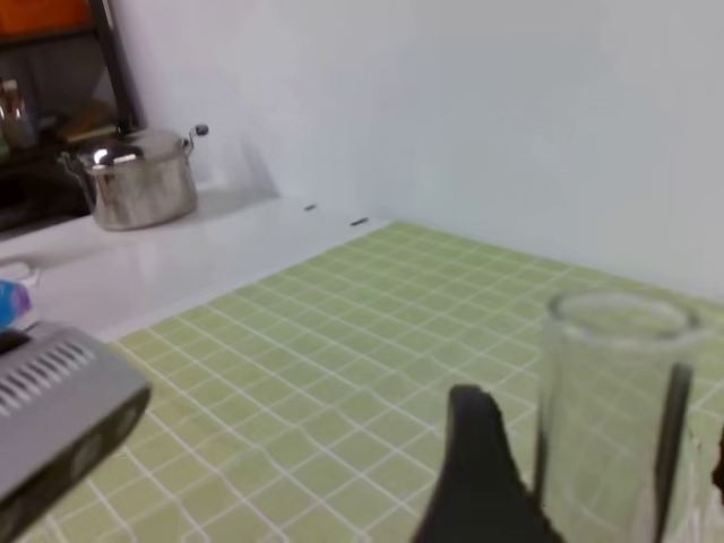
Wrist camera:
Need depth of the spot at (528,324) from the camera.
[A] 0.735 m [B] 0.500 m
[A]
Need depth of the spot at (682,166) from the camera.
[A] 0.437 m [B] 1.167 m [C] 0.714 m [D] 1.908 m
[C]
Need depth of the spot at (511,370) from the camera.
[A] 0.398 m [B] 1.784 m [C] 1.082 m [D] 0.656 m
[D]
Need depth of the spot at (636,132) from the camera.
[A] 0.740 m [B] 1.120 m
[A]
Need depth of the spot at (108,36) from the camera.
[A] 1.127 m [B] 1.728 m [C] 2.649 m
[B]
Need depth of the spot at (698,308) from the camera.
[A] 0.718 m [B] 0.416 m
[A]
